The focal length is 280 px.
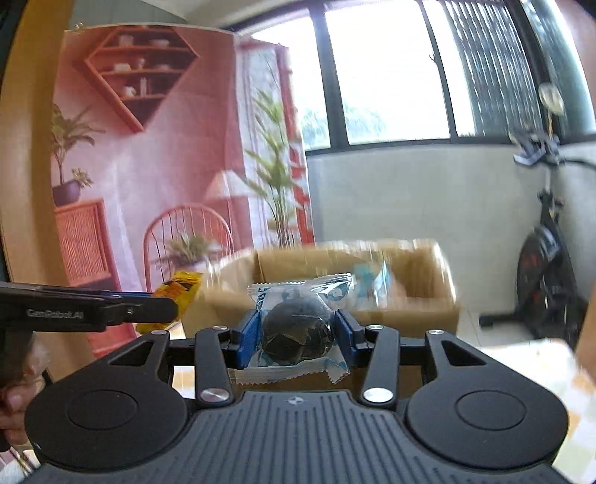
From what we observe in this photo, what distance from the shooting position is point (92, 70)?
2.305 feet

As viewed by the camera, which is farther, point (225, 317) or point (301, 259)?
point (301, 259)

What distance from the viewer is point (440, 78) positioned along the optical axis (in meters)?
1.326

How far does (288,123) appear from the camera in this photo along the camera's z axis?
1.352 metres

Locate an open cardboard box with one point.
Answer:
(428, 298)

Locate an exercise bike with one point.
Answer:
(544, 268)

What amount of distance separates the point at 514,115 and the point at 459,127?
42.9 cm

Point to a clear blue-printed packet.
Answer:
[298, 324]

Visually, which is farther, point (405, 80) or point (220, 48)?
point (405, 80)

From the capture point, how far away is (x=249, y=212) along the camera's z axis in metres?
1.251

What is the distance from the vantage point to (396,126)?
59.96 inches

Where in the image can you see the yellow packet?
(178, 288)

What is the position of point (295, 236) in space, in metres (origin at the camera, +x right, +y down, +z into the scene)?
(-0.010, -0.061, 1.434)

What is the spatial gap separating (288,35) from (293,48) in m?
0.139

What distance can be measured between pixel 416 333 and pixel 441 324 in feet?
0.071

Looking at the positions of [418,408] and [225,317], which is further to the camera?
[225,317]

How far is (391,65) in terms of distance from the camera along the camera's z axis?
4.682 ft

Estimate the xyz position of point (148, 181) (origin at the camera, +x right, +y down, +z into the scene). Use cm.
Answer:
(-57.3, -25.6, 94.2)

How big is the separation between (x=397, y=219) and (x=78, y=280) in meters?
1.579

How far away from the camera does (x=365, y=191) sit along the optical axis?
1552mm

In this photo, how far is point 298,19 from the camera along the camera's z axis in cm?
154.4
